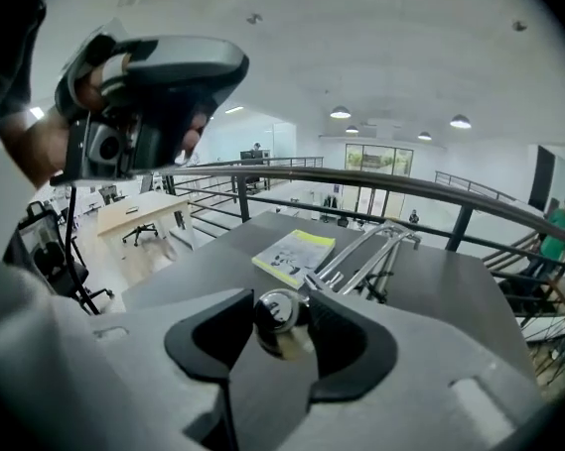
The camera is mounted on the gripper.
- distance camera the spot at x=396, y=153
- 4846 millimeters.
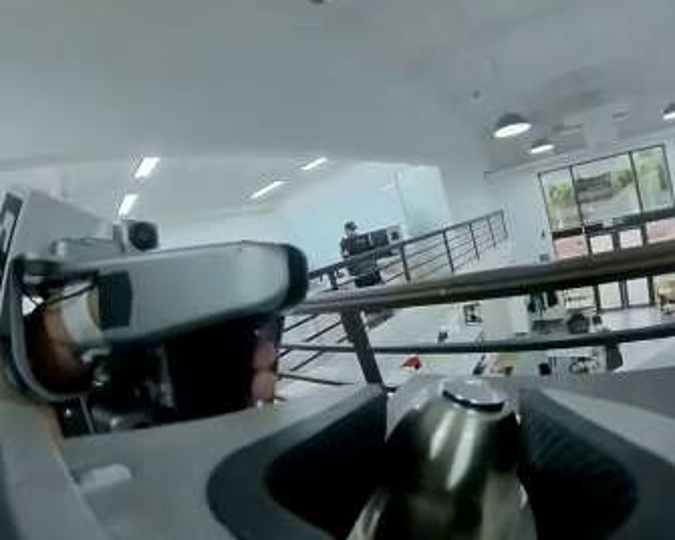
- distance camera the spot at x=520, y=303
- 6162 millimeters.
